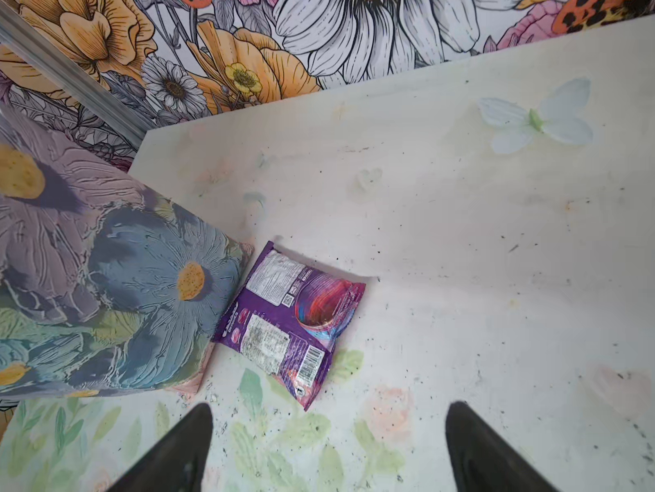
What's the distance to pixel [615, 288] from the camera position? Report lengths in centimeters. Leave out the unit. 22.4
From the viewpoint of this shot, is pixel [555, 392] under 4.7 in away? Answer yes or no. No.
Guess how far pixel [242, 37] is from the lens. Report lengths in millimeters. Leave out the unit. 444
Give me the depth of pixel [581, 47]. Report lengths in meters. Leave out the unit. 0.319
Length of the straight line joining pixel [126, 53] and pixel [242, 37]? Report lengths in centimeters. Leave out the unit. 24.6
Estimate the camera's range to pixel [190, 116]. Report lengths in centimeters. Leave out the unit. 63.5
